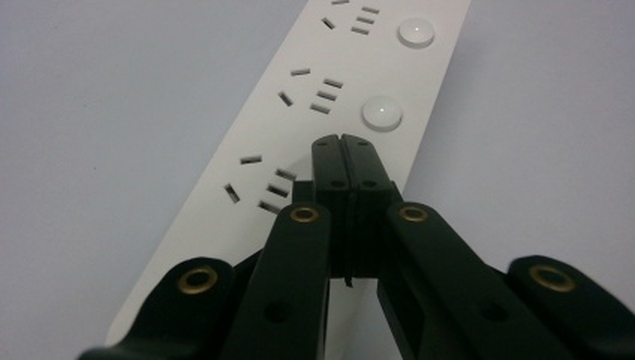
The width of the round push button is 15 millimetres.
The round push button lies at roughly 123 millimetres from the camera.
